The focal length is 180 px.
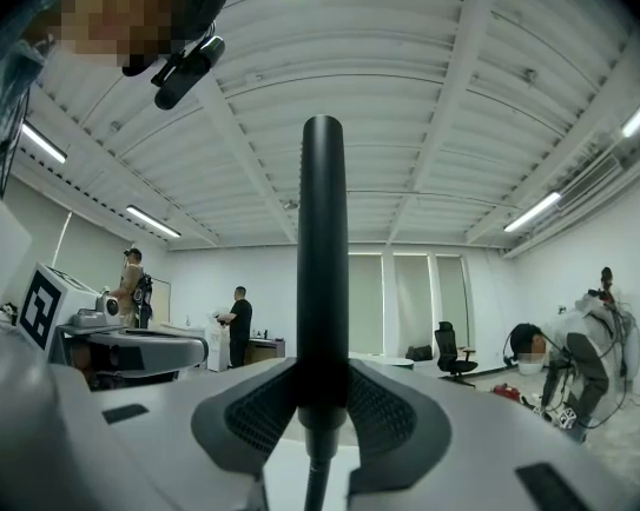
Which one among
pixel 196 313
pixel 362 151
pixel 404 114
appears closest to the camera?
pixel 404 114

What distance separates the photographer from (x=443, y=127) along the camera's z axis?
1.210 m

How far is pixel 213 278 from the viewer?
3842 mm

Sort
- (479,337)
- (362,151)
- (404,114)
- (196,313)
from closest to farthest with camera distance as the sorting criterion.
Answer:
(404,114), (362,151), (479,337), (196,313)

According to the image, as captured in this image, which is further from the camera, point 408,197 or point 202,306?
point 202,306

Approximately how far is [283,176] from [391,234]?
218.1cm

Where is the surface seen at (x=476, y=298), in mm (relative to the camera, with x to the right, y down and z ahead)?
(3279, 838, 2910)

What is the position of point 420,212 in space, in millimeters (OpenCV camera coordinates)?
(1715, -764, 2800)

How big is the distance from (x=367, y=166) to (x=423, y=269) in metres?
2.584

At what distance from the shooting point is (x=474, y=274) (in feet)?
10.153

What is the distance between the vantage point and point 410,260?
3.582 metres

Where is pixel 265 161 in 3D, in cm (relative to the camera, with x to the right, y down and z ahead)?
(-65.2, -114.1, 199.7)

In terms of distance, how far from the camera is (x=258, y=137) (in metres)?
1.668

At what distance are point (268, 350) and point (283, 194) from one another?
101.71 inches

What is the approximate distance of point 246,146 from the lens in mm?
1696

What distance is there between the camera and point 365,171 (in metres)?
2.113

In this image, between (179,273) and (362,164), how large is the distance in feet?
16.317

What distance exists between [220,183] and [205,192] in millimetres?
414

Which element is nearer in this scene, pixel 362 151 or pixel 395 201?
pixel 362 151

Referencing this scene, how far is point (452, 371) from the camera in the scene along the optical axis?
2141 mm

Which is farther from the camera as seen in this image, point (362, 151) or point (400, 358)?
point (400, 358)

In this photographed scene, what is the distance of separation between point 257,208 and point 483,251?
488.8 centimetres

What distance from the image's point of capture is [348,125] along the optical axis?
1.546 m
